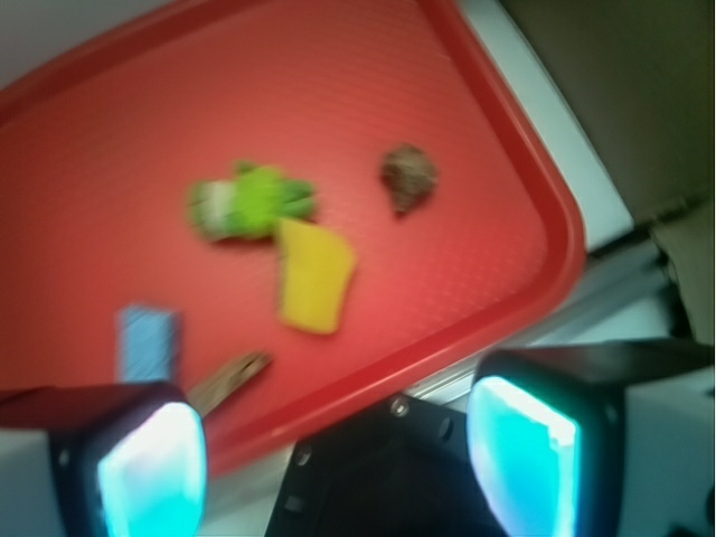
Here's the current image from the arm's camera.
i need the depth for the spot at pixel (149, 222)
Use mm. ~234 mm.
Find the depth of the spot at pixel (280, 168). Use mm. ~240 mm.
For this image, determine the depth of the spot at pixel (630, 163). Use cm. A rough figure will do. ~23 cm.
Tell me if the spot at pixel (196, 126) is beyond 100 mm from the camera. Yes.
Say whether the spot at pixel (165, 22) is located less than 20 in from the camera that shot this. Yes.
